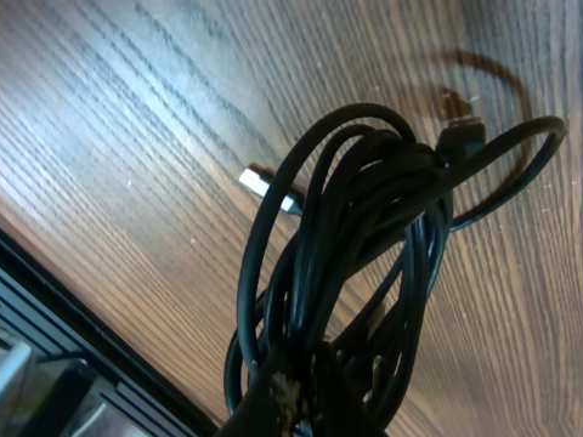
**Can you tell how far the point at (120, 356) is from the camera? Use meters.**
Close to 0.31 m.

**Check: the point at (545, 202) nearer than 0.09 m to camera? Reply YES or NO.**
NO

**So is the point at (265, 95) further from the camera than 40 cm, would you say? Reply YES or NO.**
NO

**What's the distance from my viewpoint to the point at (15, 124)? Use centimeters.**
It's 21 cm away.

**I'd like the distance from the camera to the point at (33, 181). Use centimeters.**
About 23 cm from the camera.

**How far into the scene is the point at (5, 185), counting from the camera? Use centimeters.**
Estimated at 24 cm.

